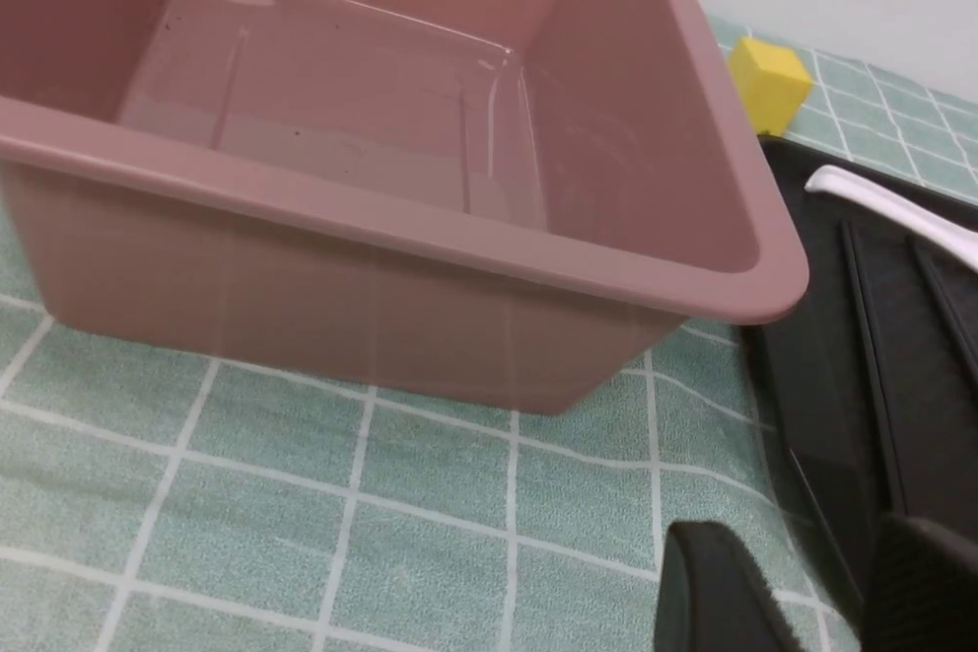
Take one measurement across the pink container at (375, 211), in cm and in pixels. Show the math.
Real span ≈ 20.1 cm
Edges: (5, 206), (785, 206)
Span in the image = 785 - 5 = 780 px
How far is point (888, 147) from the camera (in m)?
0.536
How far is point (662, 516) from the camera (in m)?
0.273
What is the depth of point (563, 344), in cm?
24.5
